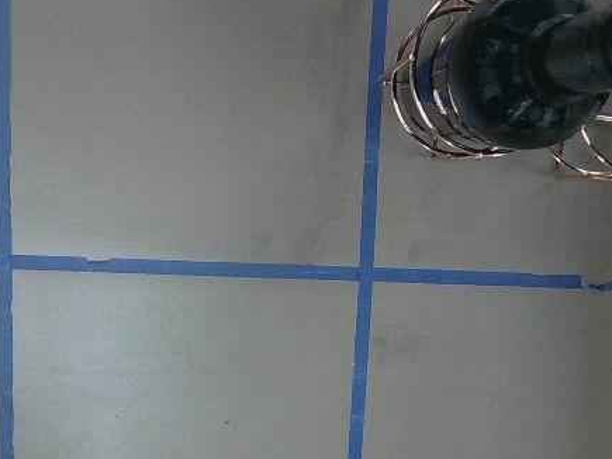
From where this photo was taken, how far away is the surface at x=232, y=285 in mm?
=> 446 mm
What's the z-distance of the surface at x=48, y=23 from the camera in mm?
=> 427 mm
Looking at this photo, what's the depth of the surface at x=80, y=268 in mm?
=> 442 mm
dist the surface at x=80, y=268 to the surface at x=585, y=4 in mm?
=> 340 mm
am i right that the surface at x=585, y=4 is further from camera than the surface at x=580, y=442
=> no
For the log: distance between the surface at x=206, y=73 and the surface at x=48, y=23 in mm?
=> 104 mm
